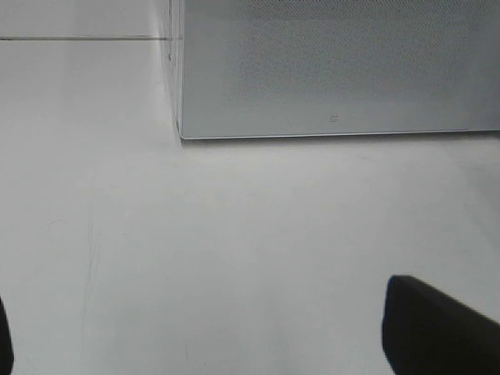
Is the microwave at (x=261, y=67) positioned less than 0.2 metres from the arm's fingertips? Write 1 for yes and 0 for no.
0

